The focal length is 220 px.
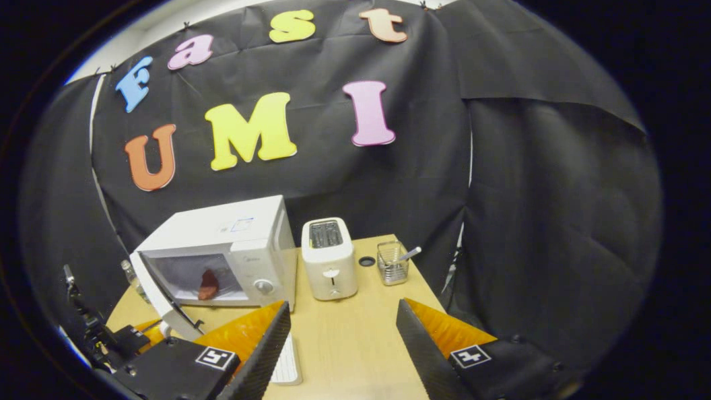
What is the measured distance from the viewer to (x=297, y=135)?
2.506 feet

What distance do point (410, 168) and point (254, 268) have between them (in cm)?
71.7

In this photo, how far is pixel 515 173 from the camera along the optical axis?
62.1 centimetres

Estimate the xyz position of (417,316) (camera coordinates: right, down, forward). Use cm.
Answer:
(3.9, 7.7, 10.8)

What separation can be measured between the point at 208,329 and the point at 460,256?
3.825ft

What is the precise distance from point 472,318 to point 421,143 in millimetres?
1050

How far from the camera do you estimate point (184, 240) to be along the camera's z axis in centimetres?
37.9

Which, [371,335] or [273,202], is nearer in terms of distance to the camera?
[371,335]

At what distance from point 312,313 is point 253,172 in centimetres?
61.5

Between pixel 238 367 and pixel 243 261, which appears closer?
pixel 238 367

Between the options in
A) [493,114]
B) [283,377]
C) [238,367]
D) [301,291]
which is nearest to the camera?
[238,367]

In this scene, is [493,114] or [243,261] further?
[493,114]

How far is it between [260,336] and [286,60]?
96.3 centimetres

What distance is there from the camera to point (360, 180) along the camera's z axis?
84.1cm

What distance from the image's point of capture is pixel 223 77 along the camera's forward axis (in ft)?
2.023

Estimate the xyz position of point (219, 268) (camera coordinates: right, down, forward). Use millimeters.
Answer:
(-430, 238, 550)

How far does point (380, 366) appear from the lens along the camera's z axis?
29.8cm

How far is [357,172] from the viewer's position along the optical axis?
32.72 inches

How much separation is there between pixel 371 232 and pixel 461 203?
1.525 feet

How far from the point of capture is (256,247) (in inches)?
14.27

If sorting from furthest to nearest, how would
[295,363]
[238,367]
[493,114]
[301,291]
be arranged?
[493,114] > [301,291] > [295,363] > [238,367]

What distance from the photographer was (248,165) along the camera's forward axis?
2.474 ft

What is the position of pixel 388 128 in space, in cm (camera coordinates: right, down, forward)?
(13.4, -31.6, 79.8)
